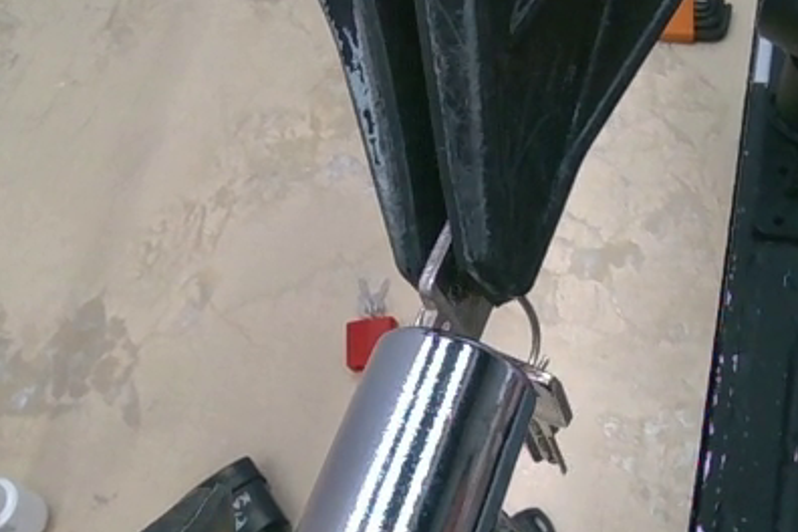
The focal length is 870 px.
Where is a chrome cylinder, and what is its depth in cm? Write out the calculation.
Pixel: (412, 486)
Opposite edges: (330, 451), (499, 511)
Size in the image = sqrt((499 - 330)^2 + (511 - 451)^2) = 179 px
Physical size: about 2.3 cm
Depth = focal length * physical size / size in the image = 870 * 2.3 / 179 = 11.2 cm
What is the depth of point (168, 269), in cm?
64.5
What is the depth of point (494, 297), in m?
0.131
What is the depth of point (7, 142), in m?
0.734
